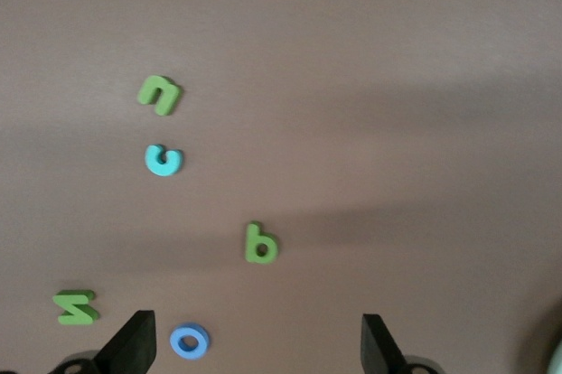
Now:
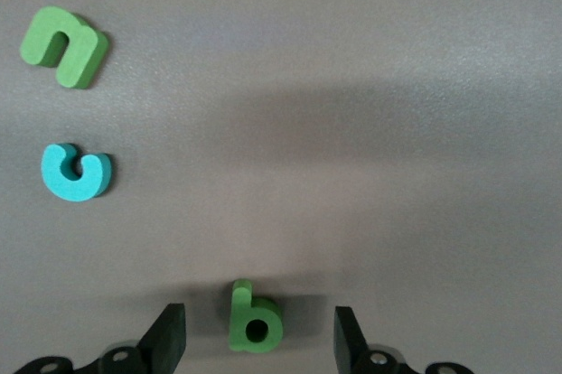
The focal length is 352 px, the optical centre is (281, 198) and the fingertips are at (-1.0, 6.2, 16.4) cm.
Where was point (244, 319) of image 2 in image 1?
[254, 242]
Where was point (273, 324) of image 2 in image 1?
[271, 246]
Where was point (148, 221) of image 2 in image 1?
[202, 187]
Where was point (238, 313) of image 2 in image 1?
[251, 239]
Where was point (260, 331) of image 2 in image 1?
[264, 251]
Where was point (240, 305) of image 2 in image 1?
[252, 234]
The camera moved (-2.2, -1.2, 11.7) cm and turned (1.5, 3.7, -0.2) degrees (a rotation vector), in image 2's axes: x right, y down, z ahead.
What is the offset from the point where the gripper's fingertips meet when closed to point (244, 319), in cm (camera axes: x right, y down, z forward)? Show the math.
In image 1: (254, 242)
Lens distortion: small
Without the rotation = (254, 242) rotated by (-1.5, -3.7, 0.2) degrees = (231, 252)
Disparity in y = 252 - 319 = -67 px
Pixels from centre = 252 - 198 = 54 px
Depth = (focal length × move down - pixels from centre × move ahead) / disparity = (352 × (-1.2) - 54 × 11.7) / (-67) = (-422.4 - 631.8) / (-67) = -1054.2 / (-67) = 15.7 cm
Right of the camera = (x - centre x) × depth / focal length = (244 - 281) × 15.7 / 352 = -1.7 cm
Down from the camera = (y - centre y) × depth / focal length = (319 - 198) × 15.7 / 352 = 5.4 cm
From the fingertips = (right, down, depth) - fingertips = (-1.7, 5.4, 15.7) - (-1.0, 6.2, 16.4) = (-0.7, -0.8, -0.7) cm
Is that point where the fingertips would close? yes
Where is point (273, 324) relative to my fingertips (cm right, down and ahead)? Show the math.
In image 1: (271, 246)
Lens distortion: small
Without the rotation = (271, 246) rotated by (-1.5, -3.7, 0.2) degrees = (248, 256)
Disparity in y = 256 - 324 = -68 px
Pixels from centre = 256 - 198 = 58 px
Depth = (focal length × move down - pixels from centre × move ahead) / disparity = (352 × (-1.2) - 58 × 11.7) / (-68) = (-422.4 - 678.6) / (-68) = -1101 / (-68) = 16.2 cm
Right of the camera = (x - centre x) × depth / focal length = (273 - 281) × 16.2 / 352 = -0.4 cm
Down from the camera = (y - centre y) × depth / focal length = (324 - 198) × 16.2 / 352 = 5.8 cm
From the fingertips = (right, down, depth) - fingertips = (-0.4, 5.8, 16.2) - (-1.0, 6.2, 16.4) = (0.6, -0.4, -0.2) cm
Is that point where the fingertips would close? yes
